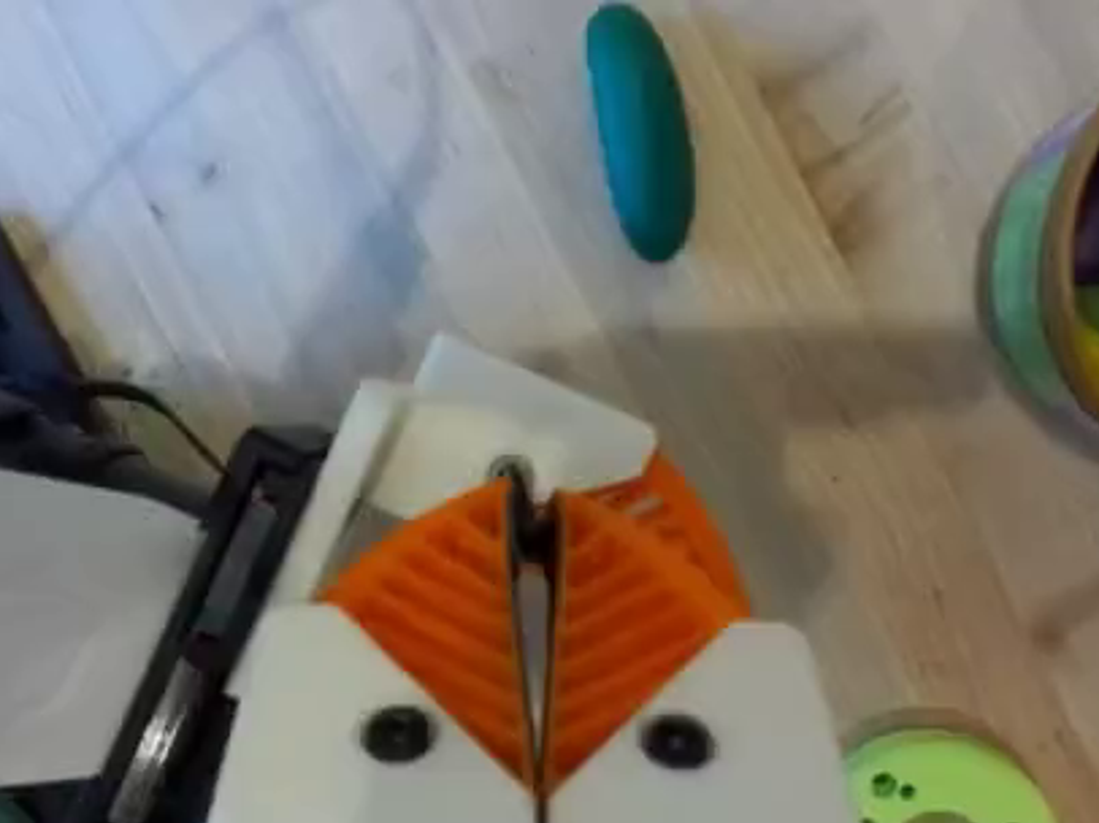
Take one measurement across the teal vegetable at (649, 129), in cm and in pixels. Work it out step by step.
Real span ≈ 3.1 cm
Edges: (599, 139), (686, 122)
Span in pixels = √((686 − 599)² + (139 − 122)²) = 89 px
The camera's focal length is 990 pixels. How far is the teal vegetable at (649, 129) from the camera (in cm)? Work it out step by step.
Depth = focal length × real span / span in pixels = 990 × 3.1 / 89 = 34.5 cm
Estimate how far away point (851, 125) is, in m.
0.361
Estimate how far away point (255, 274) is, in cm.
39.3
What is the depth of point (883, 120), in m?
0.359
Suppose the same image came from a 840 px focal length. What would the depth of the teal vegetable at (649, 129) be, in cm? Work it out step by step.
Depth = focal length × real span / span in pixels = 840 × 3.1 / 89 = 29.3 cm
